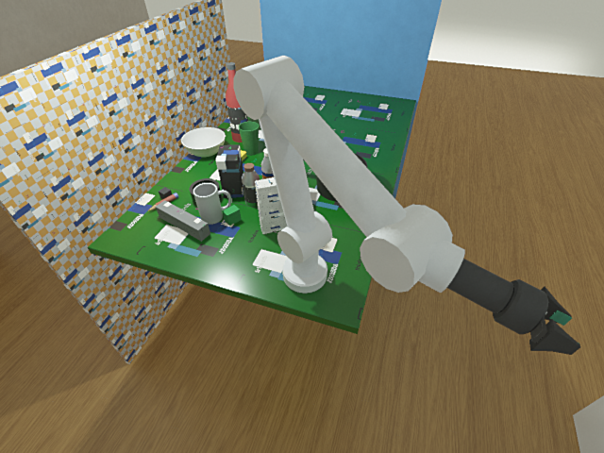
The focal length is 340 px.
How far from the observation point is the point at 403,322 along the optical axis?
1852mm

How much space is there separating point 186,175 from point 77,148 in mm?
357

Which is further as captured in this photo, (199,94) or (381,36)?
(199,94)

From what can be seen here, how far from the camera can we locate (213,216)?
3.490 ft

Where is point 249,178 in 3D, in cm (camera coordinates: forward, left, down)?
(106.9, 16.3, -14.8)

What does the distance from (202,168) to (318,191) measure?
0.460 m

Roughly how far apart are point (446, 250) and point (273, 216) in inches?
24.35

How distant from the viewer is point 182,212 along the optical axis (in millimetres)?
1051

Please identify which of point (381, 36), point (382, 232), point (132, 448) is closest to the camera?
point (382, 232)

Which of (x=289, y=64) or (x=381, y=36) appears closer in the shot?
(x=289, y=64)

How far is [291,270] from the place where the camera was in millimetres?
900

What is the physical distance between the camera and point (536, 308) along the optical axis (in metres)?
0.429

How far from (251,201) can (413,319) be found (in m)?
1.218

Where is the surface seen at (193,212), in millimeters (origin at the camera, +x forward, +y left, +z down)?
(1121, 352, -45)

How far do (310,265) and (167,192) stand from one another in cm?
59.9

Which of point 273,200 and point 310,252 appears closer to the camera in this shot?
point 310,252

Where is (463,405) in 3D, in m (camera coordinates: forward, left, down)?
(1.548, -0.728, 0.805)

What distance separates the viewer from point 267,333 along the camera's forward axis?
1.809 metres

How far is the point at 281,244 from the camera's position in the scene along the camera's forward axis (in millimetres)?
830

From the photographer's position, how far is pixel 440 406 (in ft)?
5.073

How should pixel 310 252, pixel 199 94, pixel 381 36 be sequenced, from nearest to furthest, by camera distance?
pixel 310 252 → pixel 381 36 → pixel 199 94

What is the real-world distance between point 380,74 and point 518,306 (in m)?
1.536

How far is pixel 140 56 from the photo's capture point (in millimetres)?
1331
